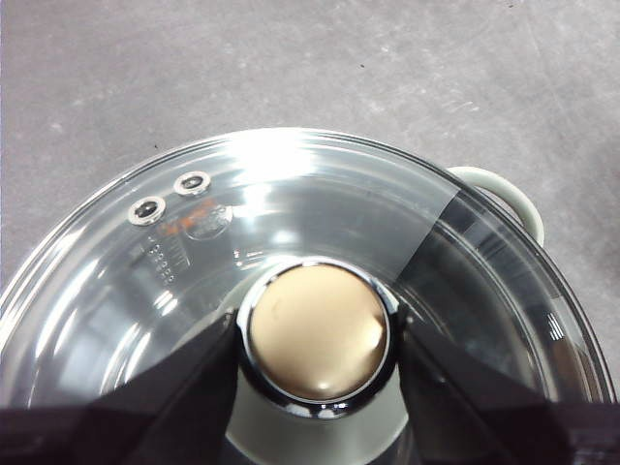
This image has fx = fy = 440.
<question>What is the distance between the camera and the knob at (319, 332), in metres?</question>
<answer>~0.114 m</answer>
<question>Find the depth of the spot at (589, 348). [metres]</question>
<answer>~0.184 m</answer>
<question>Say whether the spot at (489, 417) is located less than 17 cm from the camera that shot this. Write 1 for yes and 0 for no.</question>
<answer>1</answer>
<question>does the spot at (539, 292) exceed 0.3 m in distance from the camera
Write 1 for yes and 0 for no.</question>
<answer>0</answer>
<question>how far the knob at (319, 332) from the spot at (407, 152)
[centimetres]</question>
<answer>~13.8 cm</answer>
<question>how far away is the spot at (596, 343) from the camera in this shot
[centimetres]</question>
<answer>~18.5 cm</answer>
